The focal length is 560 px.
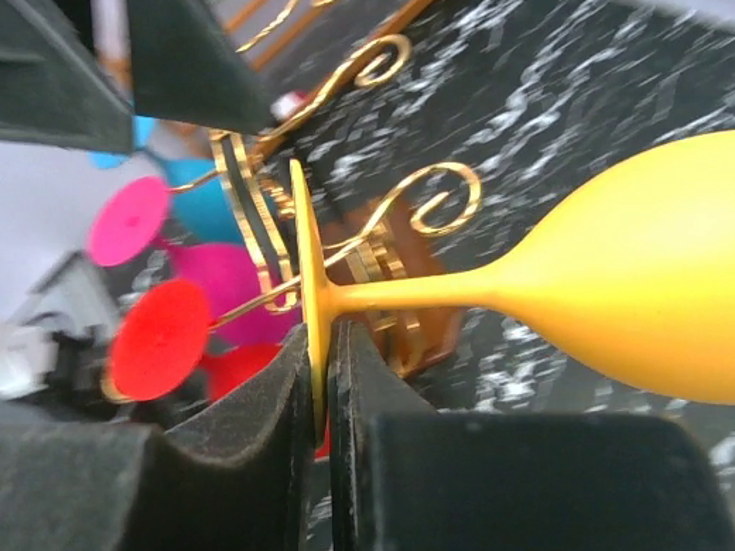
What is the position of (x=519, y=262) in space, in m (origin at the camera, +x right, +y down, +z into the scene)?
(0.041, -0.004, 0.151)

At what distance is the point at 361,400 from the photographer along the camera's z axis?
0.291 feet

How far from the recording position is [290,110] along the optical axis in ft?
2.55

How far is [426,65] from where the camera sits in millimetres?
731

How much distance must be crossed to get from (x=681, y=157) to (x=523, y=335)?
394 mm

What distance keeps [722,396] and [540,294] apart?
2.04 inches

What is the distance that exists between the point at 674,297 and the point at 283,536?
0.341ft

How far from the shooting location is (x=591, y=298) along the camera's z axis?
14.0 centimetres

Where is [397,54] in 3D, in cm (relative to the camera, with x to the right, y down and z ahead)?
(4.1, -30.3, 75.8)

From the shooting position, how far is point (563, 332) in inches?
5.80

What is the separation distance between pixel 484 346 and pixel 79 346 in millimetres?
475

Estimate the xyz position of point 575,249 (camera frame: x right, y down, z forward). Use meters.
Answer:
(0.053, -0.007, 0.143)

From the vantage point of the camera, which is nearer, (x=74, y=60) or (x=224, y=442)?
(x=224, y=442)

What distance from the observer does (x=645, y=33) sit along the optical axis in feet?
2.04

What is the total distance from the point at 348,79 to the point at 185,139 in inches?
10.18

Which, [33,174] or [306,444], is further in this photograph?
[33,174]

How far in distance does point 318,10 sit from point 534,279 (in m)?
0.85

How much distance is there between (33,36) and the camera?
0.485ft

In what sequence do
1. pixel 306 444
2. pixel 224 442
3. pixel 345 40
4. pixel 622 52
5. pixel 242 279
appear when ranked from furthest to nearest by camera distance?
pixel 345 40, pixel 622 52, pixel 242 279, pixel 306 444, pixel 224 442

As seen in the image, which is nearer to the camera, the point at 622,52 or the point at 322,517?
the point at 322,517

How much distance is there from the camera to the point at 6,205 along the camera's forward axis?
2.534ft

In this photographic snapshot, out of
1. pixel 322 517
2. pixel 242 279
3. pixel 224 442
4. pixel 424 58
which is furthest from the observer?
pixel 424 58

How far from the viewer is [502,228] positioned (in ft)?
1.90
